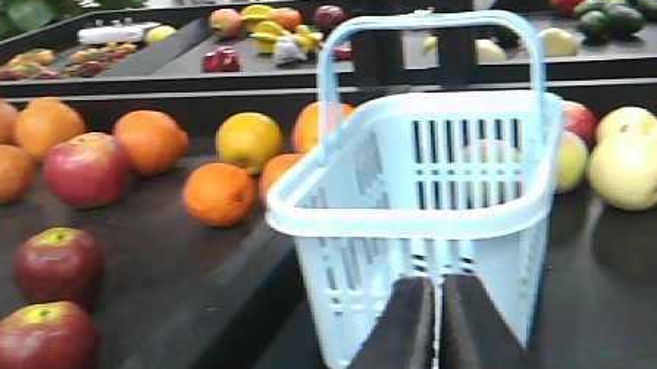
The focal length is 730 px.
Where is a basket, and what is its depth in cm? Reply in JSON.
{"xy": [363, 275], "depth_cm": 50.5}
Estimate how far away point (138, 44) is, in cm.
191.7
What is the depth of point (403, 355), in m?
0.089
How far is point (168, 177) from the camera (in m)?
1.029
